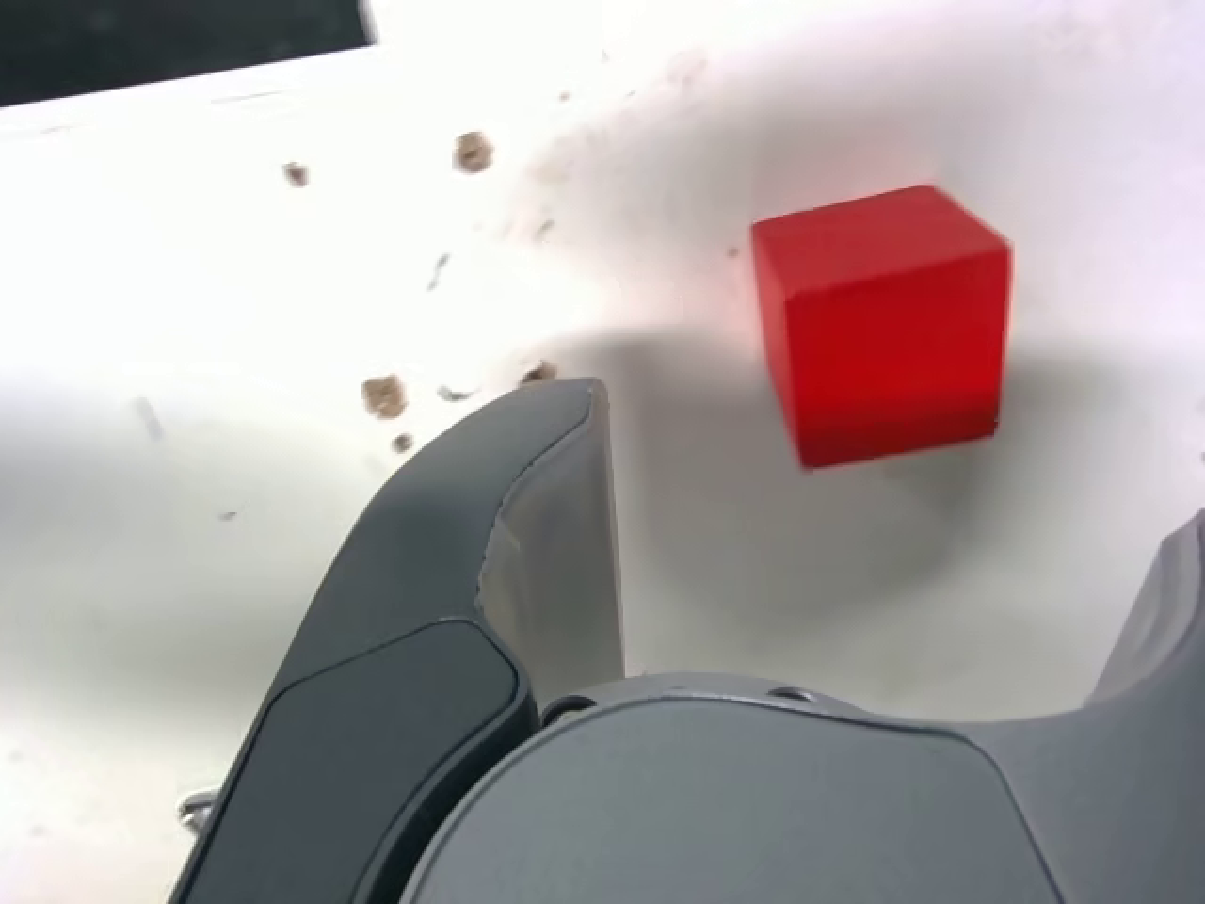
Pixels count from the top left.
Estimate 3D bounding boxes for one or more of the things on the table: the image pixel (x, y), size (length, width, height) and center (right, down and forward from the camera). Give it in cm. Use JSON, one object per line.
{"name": "red cube", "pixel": [885, 315], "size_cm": [4.2, 4.1, 3.8], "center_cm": [5.4, -2.7, 15.3]}

